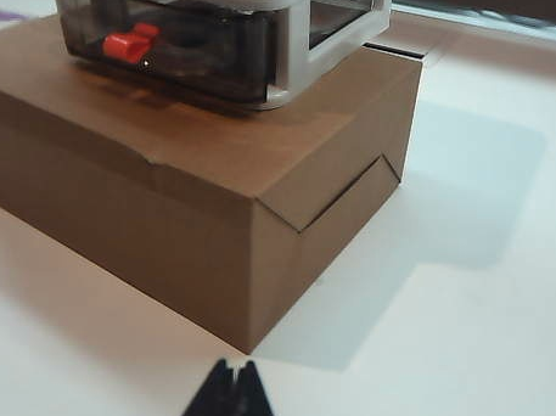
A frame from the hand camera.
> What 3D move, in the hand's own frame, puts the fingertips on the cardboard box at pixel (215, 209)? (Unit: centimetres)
Move the gripper 2.3 centimeters left, 5.0 centimeters down and 12.0 centimeters forward.
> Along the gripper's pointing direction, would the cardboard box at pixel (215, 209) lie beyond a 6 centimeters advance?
yes
